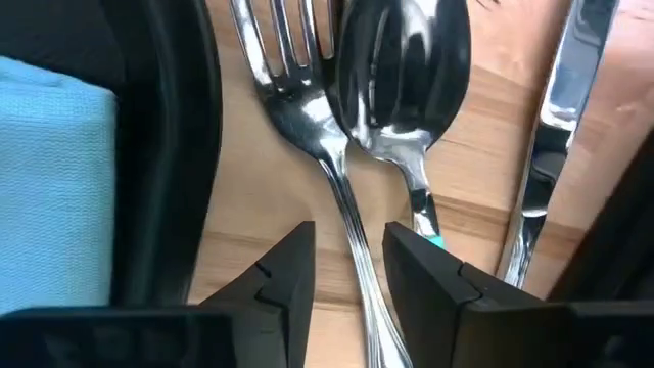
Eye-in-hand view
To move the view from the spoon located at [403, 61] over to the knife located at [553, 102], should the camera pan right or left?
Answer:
right
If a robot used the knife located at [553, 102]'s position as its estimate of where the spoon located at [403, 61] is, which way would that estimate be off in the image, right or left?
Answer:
right
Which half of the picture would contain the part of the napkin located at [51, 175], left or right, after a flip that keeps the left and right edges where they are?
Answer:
left
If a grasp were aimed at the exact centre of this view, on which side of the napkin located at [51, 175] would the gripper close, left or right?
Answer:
right
